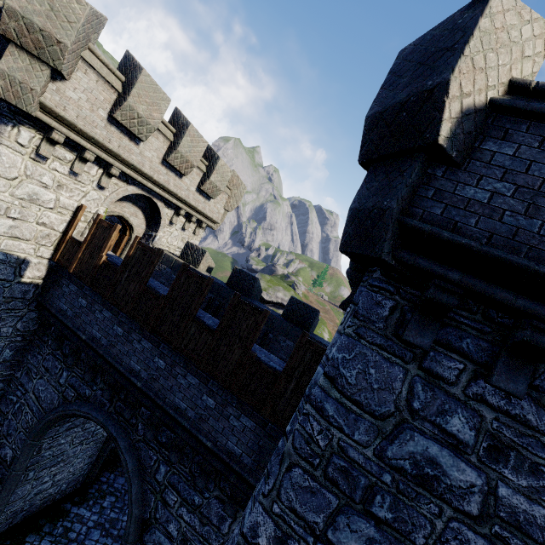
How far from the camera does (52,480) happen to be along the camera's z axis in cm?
1116

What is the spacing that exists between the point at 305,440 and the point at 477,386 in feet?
7.49

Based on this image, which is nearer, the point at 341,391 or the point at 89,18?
the point at 341,391

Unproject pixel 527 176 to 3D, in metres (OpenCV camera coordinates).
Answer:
(2.85, -1.07, 3.05)

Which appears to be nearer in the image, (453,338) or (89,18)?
(453,338)

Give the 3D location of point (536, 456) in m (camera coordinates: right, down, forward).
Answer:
(2.91, 2.03, 3.00)

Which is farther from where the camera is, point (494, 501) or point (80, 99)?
point (80, 99)

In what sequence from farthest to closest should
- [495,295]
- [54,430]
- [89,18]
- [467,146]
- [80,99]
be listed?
[54,430], [80,99], [89,18], [467,146], [495,295]

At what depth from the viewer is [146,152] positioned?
1048 cm

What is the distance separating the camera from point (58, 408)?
9.17 m

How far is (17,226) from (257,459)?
386 inches

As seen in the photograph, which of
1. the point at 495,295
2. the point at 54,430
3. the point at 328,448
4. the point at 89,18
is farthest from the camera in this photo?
the point at 54,430

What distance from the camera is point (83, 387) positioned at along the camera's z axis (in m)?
9.18

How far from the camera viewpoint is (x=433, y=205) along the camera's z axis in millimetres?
3293

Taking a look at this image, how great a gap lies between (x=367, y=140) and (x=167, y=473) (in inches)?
379

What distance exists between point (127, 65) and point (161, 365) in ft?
31.6

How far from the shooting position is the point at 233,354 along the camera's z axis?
22.9ft

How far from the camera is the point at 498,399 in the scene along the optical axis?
3.18m

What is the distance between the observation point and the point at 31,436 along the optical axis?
364 inches

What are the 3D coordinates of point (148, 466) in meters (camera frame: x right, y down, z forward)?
(-3.63, 5.67, 7.98)

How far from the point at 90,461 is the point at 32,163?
13053 mm

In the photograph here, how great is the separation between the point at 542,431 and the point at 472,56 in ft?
13.8

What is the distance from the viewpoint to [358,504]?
344 centimetres
